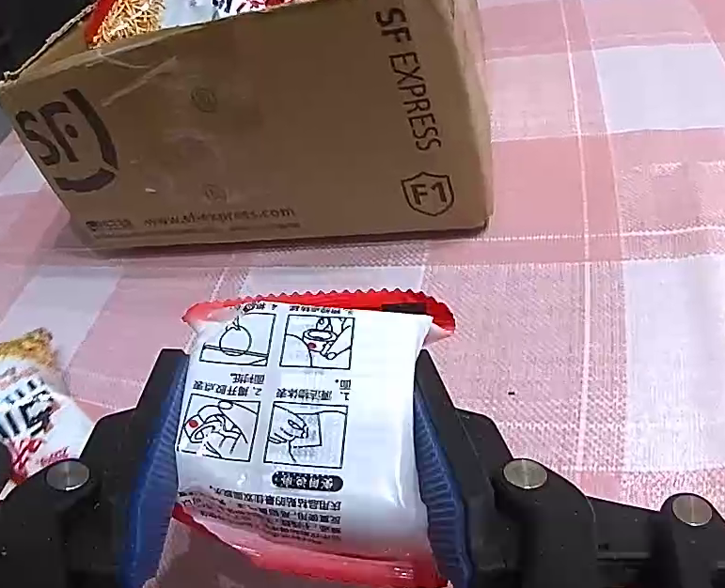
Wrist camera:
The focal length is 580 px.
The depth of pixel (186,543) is 161 mm.
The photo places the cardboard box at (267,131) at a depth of 188 mm.
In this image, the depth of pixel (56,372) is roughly 216 mm.
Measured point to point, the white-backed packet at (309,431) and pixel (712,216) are 166 mm apart.
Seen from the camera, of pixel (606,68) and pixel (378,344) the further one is pixel (606,68).
